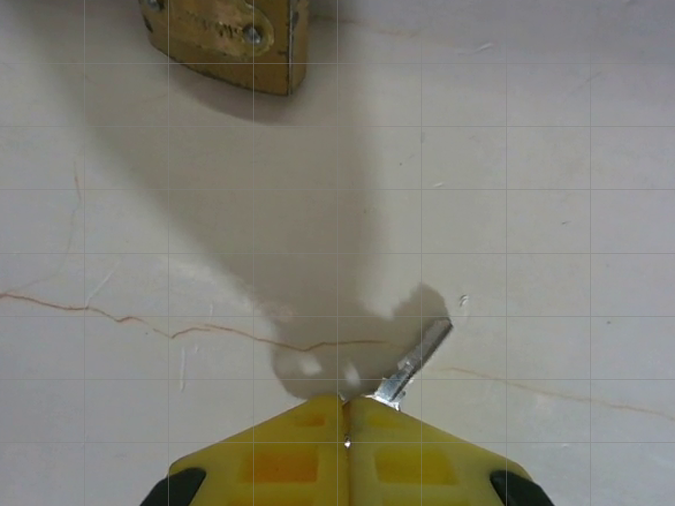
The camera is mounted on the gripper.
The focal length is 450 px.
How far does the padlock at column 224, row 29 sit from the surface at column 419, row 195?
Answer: 4.5 centimeters
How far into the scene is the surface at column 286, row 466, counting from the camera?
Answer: 7.3 centimeters
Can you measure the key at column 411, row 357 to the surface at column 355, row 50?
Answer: 6.2 centimeters
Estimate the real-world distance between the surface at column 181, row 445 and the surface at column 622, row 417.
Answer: 9.8 centimeters
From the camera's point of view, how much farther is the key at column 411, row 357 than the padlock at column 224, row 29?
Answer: 2.2 centimeters
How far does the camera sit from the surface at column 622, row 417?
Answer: 8.9 centimeters
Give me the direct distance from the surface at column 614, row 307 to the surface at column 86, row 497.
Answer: 13.4 centimeters
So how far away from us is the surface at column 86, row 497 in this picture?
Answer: 11.6 centimeters
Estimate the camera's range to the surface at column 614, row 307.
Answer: 8.6 centimeters
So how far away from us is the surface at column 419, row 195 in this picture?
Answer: 8.9 centimeters
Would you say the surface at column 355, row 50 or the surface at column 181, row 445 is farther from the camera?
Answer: the surface at column 181, row 445
